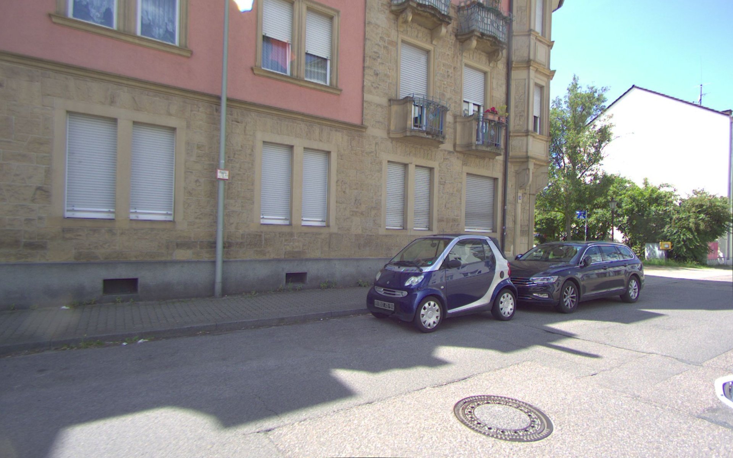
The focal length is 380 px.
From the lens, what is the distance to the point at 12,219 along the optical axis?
627 cm

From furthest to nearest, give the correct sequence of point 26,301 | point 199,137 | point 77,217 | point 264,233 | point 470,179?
point 470,179, point 264,233, point 199,137, point 77,217, point 26,301

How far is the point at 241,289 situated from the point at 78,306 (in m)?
2.84

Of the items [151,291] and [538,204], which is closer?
[151,291]

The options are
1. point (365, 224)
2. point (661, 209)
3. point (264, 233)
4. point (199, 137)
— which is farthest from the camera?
point (661, 209)

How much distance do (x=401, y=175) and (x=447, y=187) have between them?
168 centimetres

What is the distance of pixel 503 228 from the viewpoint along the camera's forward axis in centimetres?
1328

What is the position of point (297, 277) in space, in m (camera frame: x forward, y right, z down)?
(9.18, -1.75, 1.08)

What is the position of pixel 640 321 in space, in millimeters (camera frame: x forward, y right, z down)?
(6980, 5032, 1594)

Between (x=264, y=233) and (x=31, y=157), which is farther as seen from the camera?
(x=264, y=233)

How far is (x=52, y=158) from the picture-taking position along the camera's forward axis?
21.5ft

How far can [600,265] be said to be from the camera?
863 centimetres

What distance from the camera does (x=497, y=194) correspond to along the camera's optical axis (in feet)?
42.6

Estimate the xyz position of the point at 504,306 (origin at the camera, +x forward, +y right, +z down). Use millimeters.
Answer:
(6882, 2468, 1319)

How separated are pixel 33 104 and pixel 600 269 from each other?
11.5 meters

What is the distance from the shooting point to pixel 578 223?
28617 mm

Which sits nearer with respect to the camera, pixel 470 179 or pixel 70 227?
pixel 70 227

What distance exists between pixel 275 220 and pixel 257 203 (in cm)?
63

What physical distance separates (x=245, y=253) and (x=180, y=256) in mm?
1305

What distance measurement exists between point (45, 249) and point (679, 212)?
30.4 m

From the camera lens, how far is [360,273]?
9973mm

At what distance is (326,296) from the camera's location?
833 cm

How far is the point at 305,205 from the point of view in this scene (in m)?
9.35
